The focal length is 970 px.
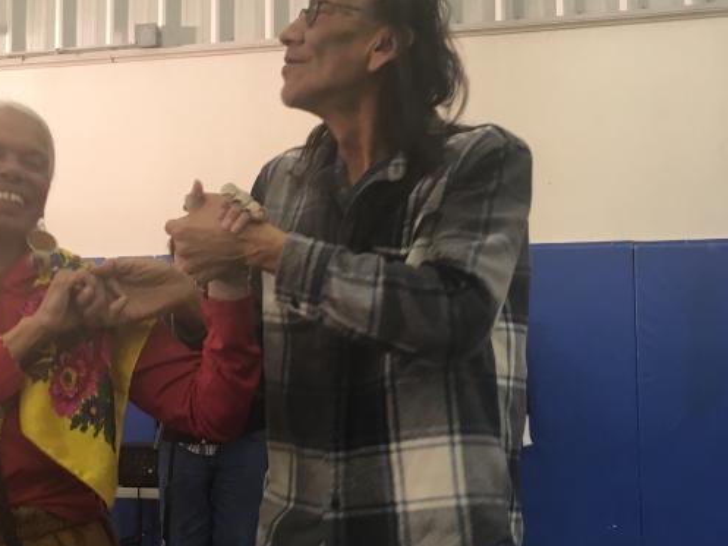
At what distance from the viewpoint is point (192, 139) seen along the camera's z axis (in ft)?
16.1

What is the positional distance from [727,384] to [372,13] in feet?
11.9

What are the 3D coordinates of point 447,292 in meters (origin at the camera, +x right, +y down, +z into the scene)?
(0.08, 0.02, 0.94)

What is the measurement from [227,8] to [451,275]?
4.34 meters

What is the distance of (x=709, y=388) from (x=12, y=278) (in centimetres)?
371

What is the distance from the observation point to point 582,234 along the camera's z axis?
4597 mm

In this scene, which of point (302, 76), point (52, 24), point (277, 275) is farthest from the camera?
point (52, 24)

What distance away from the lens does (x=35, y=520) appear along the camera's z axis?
1.14 metres

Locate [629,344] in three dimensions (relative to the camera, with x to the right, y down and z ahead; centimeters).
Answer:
(118, 32, 440)

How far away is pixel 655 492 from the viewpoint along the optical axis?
4315 mm

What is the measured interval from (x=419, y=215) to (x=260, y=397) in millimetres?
330

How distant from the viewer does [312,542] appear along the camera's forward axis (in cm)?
103

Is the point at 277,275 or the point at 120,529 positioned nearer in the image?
the point at 277,275

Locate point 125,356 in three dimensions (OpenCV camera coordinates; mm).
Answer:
(-320, 112, 1276)

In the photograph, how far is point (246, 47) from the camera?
4900 millimetres

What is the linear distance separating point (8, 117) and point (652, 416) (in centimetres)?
367

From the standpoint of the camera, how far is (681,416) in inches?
171

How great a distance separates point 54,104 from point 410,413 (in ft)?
14.8

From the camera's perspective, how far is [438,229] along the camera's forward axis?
3.33ft

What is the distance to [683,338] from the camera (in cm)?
437

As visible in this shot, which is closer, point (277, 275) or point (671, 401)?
point (277, 275)

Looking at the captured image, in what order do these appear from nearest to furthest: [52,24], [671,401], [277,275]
[277,275] < [671,401] < [52,24]

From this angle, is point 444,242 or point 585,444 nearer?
point 444,242
